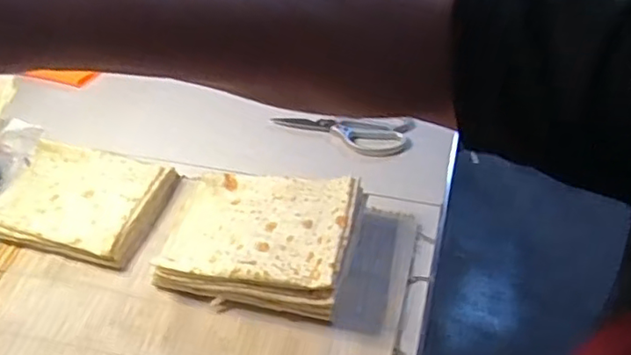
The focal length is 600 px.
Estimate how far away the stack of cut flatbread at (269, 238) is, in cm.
73.9
